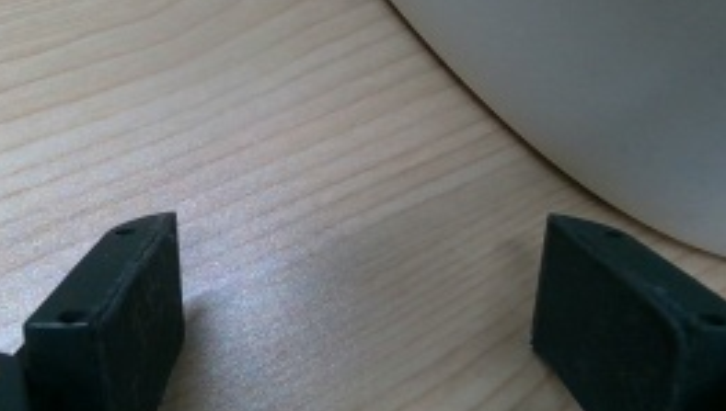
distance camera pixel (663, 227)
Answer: Pixel (663, 227) lies at roughly 11.9 cm from the camera.
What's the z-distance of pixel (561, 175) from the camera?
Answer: The camera is separated from pixel (561, 175) by 12.9 cm.
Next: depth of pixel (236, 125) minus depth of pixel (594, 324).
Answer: Compared with pixel (594, 324), pixel (236, 125) is farther from the lens by 4.7 cm.
